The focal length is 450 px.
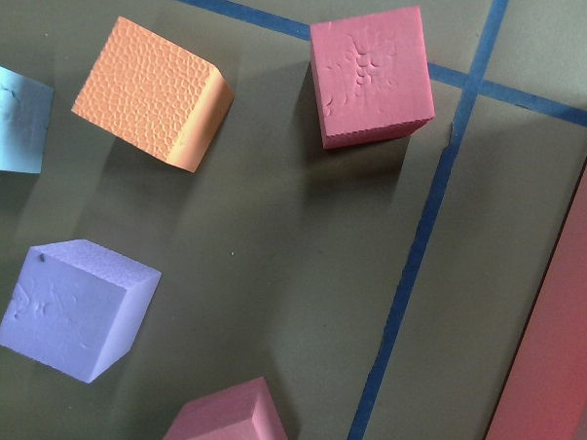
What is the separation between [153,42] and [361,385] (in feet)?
0.824

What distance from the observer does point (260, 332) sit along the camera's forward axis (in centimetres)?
30.9

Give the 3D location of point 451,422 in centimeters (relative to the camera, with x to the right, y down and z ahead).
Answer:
(10.8, 13.9, 30.5)

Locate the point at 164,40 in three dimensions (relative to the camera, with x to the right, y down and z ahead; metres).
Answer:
(-0.071, -0.099, 0.248)

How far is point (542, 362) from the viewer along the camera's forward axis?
0.268 metres

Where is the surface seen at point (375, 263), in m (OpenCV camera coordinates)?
(0.055, 0.029, 0.305)

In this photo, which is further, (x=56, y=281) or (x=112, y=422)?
(x=112, y=422)

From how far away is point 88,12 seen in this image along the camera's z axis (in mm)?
308

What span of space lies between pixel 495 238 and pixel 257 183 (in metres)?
0.164

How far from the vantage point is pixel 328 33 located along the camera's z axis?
0.245 m

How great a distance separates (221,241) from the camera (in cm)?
30.8

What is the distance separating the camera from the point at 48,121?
0.311m

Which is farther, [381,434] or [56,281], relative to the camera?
[381,434]

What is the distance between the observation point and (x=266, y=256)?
1.009ft

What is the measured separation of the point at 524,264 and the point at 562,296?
34 millimetres

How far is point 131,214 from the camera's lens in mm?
311

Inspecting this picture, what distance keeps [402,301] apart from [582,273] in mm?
107

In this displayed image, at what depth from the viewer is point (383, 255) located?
304 millimetres

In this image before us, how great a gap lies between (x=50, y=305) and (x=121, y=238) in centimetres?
6.9

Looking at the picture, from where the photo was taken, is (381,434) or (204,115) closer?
(204,115)

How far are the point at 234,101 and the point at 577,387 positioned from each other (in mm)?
261
